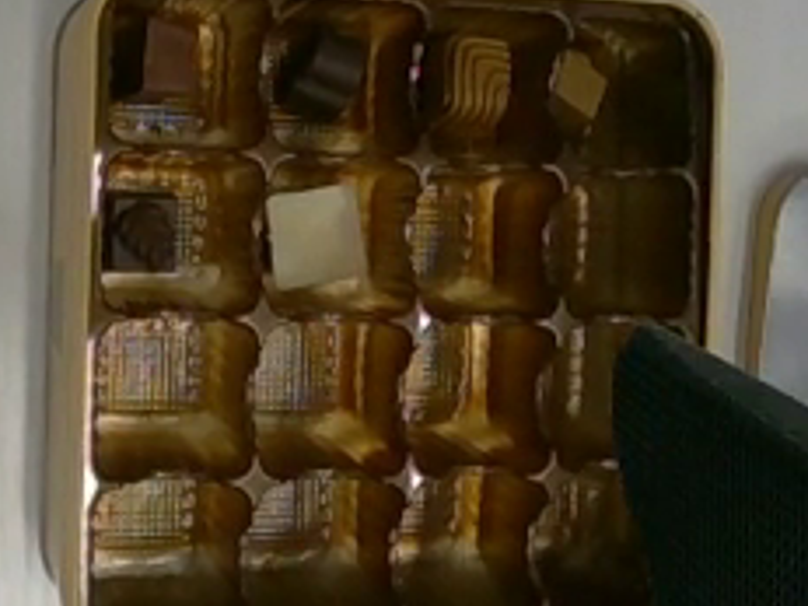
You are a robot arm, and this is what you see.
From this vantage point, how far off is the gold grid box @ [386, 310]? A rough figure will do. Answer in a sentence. It's 16 inches away.
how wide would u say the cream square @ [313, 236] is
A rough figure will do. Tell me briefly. 1 inch, roughly.
